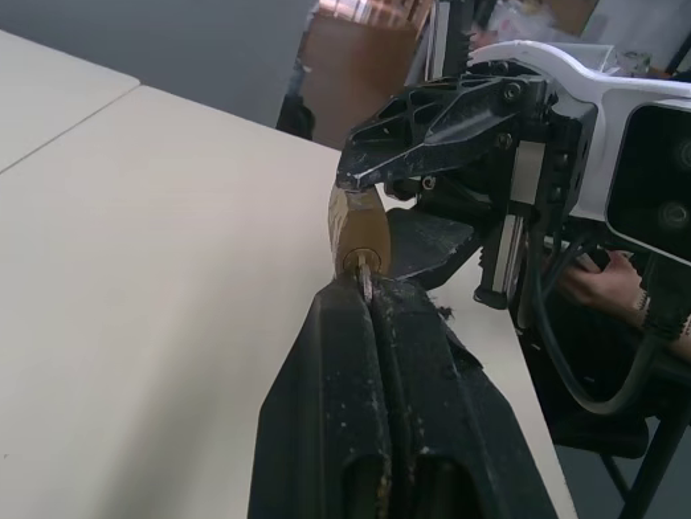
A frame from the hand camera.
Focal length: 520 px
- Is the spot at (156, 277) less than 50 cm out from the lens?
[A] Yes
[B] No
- A
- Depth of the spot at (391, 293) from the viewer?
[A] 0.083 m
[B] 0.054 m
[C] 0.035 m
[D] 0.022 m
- A
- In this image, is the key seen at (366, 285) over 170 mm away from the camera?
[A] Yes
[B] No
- B
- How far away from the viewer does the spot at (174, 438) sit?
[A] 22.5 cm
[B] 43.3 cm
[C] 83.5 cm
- A
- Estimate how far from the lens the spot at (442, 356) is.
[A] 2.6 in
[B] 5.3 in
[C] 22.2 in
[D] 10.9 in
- A
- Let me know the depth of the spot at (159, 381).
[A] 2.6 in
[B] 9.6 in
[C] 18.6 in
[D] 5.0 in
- B
